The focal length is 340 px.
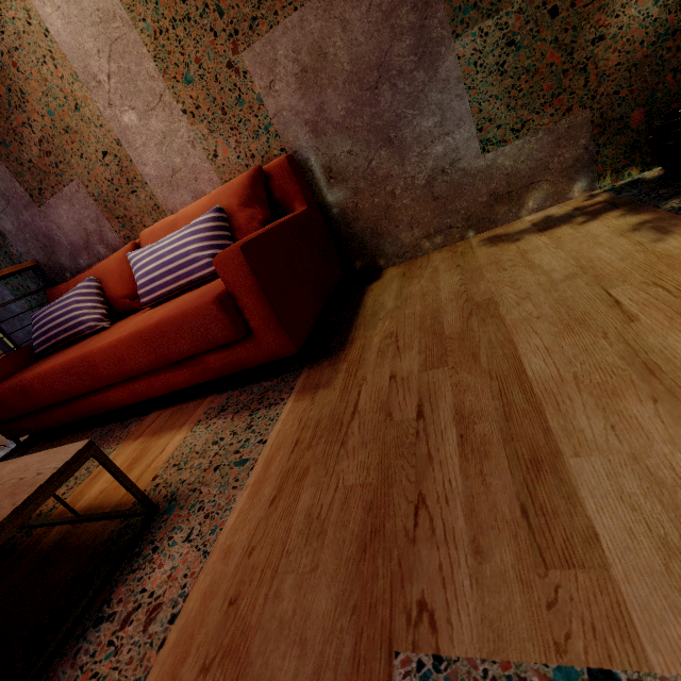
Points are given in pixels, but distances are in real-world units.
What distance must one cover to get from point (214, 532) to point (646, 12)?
8.52 ft

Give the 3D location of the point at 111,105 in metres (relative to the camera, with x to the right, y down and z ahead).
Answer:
(-1.42, -1.46, 2.11)

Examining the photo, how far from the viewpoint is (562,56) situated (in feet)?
5.21

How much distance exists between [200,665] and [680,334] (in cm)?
123

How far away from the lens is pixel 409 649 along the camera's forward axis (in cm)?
52

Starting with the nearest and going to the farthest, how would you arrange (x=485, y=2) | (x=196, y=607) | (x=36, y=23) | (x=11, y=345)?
(x=196, y=607) → (x=485, y=2) → (x=36, y=23) → (x=11, y=345)

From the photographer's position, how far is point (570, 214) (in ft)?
5.56

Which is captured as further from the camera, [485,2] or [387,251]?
[387,251]

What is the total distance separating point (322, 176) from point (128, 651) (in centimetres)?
216

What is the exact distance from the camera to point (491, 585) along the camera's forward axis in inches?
21.4

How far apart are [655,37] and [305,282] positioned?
188cm

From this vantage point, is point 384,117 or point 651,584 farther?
point 384,117

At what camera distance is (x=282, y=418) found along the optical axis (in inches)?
48.9

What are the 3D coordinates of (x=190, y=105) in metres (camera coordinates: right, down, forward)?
(-0.89, -1.39, 2.02)

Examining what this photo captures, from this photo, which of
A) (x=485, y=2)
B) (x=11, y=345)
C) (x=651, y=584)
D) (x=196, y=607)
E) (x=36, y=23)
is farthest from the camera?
(x=11, y=345)

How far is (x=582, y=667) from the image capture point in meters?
0.43

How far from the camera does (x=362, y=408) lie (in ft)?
3.57

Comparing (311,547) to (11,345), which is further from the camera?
(11,345)

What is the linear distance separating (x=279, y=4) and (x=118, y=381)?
2.04 m

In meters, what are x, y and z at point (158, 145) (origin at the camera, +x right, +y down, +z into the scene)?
(-1.17, -1.25, 2.18)

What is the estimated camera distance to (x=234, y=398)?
1573 millimetres

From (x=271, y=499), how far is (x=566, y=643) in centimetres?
67

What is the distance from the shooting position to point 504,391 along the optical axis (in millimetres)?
885
